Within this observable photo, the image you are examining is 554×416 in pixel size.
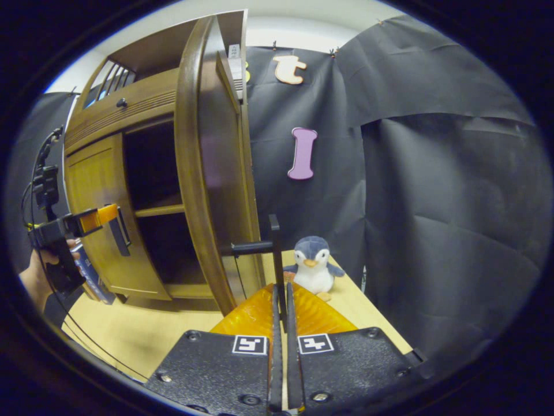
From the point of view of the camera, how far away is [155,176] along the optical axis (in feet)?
1.881

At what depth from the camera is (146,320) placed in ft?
1.290

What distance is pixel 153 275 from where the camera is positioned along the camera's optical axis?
395 mm

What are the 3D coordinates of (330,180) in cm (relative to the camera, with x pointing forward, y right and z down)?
(100.3, 30.1, -17.6)

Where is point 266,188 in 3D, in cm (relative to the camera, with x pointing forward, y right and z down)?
(99.5, -5.8, -12.2)

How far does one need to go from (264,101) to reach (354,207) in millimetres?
846

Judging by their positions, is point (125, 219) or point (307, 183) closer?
point (125, 219)

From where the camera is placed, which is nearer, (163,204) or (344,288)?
(163,204)

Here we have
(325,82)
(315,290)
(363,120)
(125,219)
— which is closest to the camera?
(125,219)

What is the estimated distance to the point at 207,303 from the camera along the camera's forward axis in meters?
0.536

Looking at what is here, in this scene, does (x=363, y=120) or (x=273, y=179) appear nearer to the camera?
(x=363, y=120)

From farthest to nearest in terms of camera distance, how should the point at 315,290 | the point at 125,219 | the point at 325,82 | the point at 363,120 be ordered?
the point at 325,82 > the point at 363,120 > the point at 315,290 > the point at 125,219

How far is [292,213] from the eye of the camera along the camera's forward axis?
1.056m

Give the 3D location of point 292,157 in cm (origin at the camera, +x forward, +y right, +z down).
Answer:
(94.9, 8.1, -30.5)

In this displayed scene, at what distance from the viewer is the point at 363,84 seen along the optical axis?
24.44 inches

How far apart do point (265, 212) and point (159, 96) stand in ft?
2.813

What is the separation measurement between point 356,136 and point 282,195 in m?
0.585

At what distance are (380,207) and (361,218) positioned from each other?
22.1 centimetres

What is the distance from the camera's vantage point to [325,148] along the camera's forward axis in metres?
0.946

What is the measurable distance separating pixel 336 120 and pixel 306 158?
0.323 metres

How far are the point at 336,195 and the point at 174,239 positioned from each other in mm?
886

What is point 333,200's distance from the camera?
1.039m

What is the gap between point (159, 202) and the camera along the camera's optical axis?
16.55 inches
